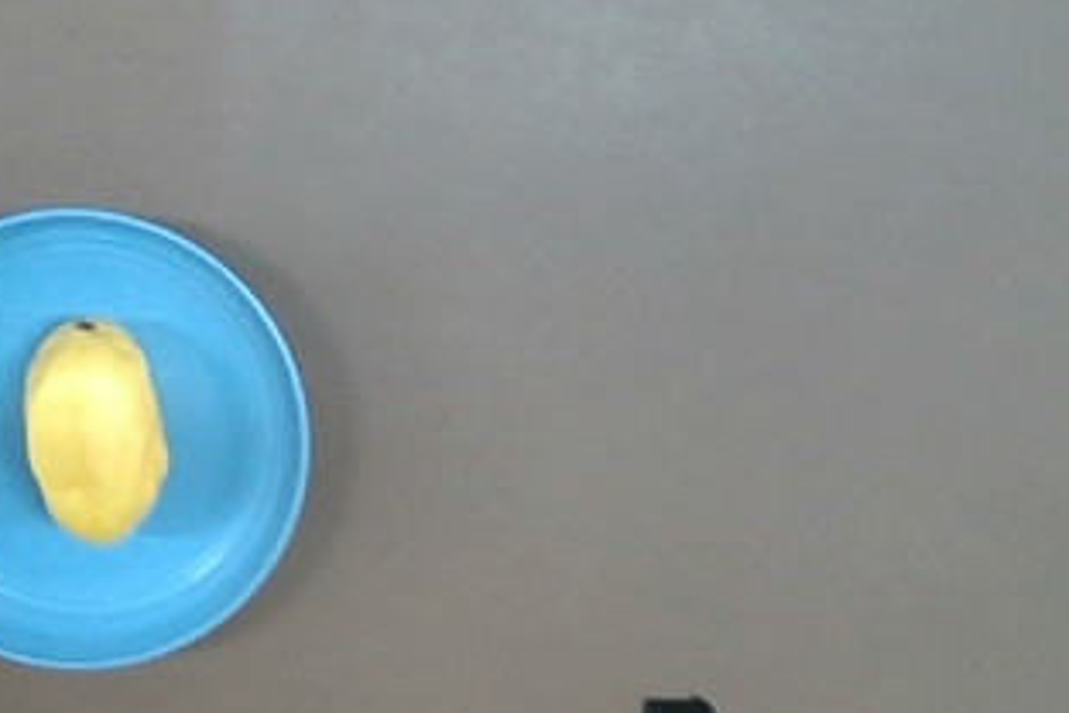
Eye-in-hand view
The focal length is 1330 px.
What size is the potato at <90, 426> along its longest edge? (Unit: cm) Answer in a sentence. A ruler laid along the potato at <90, 426> would read about 9.1 centimetres.
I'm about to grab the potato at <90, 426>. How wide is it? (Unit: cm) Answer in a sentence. The width of the potato at <90, 426> is 5.5 centimetres.
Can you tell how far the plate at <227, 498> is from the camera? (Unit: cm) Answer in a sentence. The estimated depth of the plate at <227, 498> from the camera is 57.6 centimetres.
